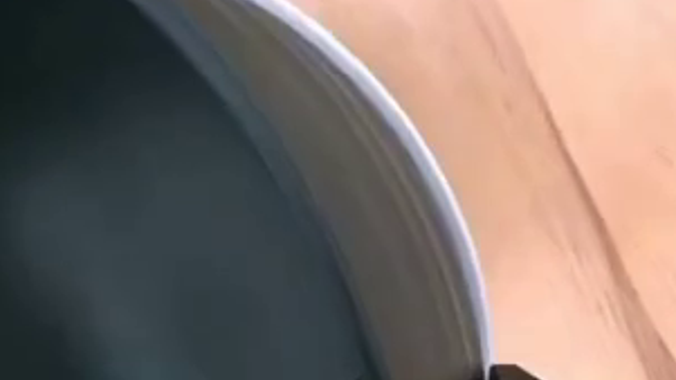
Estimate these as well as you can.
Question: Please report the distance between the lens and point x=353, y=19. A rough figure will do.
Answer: 186mm

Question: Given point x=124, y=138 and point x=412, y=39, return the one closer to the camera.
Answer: point x=124, y=138

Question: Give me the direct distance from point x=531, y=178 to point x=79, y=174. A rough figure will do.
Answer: 106mm

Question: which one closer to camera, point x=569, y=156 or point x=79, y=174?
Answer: point x=79, y=174

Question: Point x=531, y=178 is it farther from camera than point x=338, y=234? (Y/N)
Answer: Y

